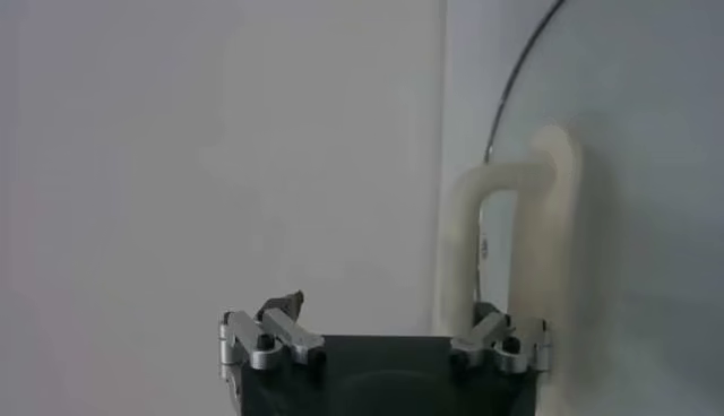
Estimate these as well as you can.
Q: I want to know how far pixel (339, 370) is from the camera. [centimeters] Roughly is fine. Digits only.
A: 14
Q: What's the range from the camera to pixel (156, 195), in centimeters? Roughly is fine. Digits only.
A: 47
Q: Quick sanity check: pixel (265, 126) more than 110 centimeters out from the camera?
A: Nope
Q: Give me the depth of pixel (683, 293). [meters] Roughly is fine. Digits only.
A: 0.12
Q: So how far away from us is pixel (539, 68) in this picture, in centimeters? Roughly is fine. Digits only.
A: 21
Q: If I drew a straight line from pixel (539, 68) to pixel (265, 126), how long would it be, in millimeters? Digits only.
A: 326
